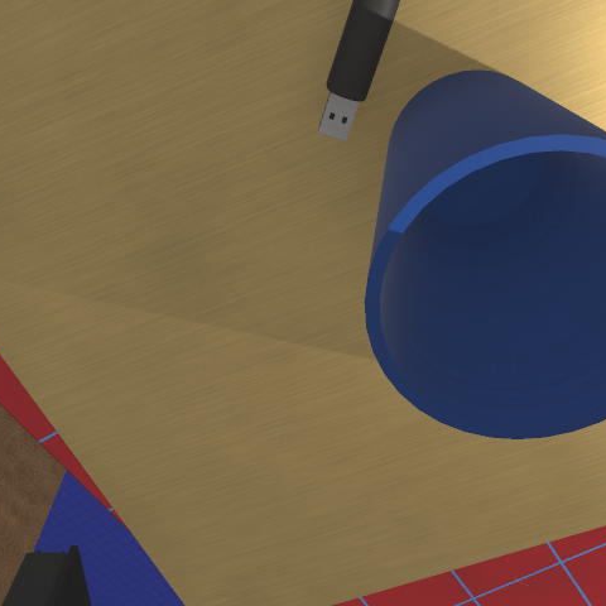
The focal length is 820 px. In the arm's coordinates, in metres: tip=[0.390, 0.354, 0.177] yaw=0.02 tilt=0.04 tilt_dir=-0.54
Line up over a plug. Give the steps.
Plug: pixel (356, 63)
Going straight down, the gripper lands at: (342, 198)
Offset right in the picture ≈ 0.004 m
Offset up in the picture ≈ 0.043 m
Picture right, in the arm's axes = (cos(yaw), sin(yaw)) = (cos(0.02), sin(0.02)) = (1.000, 0.020)
Picture up, in the arm's axes = (-sin(yaw), cos(yaw)) = (-0.020, 1.000)
Move = offset right × picture right + offset up × picture up = 0.004 × (1.000, 0.020) + 0.043 × (-0.020, 1.000) = (0.003, 0.043) m
New position = tip + move = (0.390, 0.354) + (0.003, 0.043) = (0.393, 0.397) m
Distance to move = √(0.003² + 0.043²) = 0.043 m
Lined up to begin with (within 0.02 m)? 0.043 ≥ 0.02, so no
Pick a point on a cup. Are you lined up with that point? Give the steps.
Cup: pixel (528, 263)
Going straight down, the gripper lands at: (342, 198)
Offset right in the picture ≈ 0.049 m
Offset up in the picture ≈ -0.008 m
Picture right, in the arm's axes = (cos(yaw), sin(yaw)) = (cos(0.02), sin(0.02)) = (1.000, 0.020)
Picture up, in the arm's axes = (-sin(yaw), cos(yaw)) = (-0.020, 1.000)
Move = offset right × picture right + offset up × picture up = 0.049 × (1.000, 0.020) + (-0.008) × (-0.020, 1.000) = (0.049, -0.007) m
New position = tip + move = (0.390, 0.354) + (0.049, -0.007) = (0.439, 0.347) m
Distance to move = √(0.049² + (-0.007)²) = 0.049 m
Lined up (within 0.02 m)? 0.049 ≥ 0.02, so no
